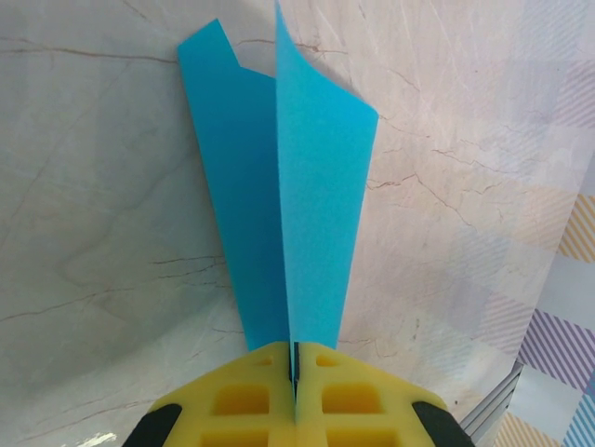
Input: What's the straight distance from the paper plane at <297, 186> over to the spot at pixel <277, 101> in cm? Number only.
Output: 2.9
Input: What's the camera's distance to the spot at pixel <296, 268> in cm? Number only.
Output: 13.0
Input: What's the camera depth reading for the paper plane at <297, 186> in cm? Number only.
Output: 11.8
